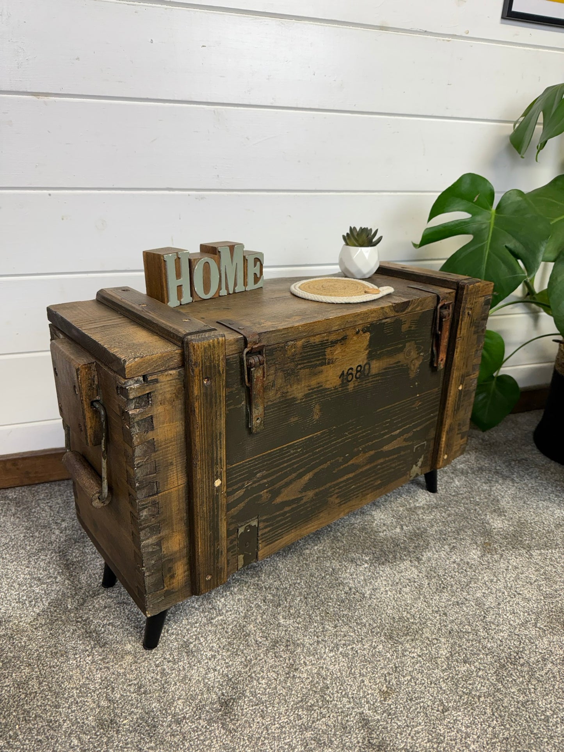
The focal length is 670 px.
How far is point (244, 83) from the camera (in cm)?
134.3
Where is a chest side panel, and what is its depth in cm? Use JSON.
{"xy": [141, 486], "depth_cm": 95.2}
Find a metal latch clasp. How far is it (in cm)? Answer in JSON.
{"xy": [252, 373], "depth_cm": 100.0}
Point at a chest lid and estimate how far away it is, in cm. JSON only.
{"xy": [271, 313], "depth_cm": 110.6}
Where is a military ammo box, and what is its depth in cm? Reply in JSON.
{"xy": [253, 416], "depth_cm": 103.1}
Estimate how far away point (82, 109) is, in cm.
125.5
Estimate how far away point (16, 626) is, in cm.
110.6
